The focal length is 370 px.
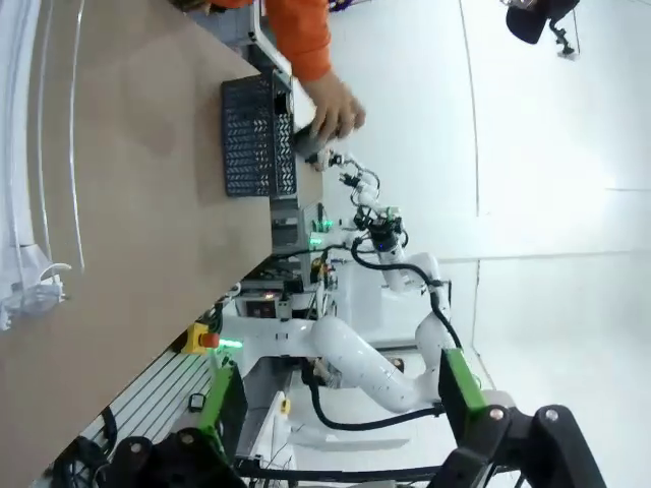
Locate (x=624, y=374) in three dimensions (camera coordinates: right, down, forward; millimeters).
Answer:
(3474, 1454, 3100)

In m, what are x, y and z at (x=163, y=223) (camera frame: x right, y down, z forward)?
(-0.262, -0.043, 0.557)

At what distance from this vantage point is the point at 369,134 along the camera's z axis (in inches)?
169.79

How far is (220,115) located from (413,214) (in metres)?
3.947

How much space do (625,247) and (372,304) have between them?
397.4 cm

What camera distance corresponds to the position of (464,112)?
13.393ft

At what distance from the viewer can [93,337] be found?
377mm

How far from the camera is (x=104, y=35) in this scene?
0.365 meters

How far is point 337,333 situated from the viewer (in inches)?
37.90

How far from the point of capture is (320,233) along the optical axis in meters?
3.283

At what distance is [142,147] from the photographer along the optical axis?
491 mm

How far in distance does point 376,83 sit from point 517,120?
1.820m

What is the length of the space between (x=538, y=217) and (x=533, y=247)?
40.7 cm

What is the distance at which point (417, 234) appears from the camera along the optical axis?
4.557 metres

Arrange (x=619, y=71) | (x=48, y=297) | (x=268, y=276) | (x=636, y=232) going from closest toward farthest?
(x=48, y=297), (x=268, y=276), (x=619, y=71), (x=636, y=232)

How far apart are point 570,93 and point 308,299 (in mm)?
4180

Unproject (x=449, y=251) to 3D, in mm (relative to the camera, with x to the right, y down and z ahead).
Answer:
(1583, 25, 4545)

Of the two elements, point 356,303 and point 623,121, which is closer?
point 356,303

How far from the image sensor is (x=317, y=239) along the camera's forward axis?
10.167ft

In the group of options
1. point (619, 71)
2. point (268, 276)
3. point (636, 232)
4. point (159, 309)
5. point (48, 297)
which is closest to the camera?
point (48, 297)

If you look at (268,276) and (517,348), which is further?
(517,348)

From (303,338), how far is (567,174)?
455.4cm

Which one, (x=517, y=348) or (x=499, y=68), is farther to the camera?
(x=517, y=348)
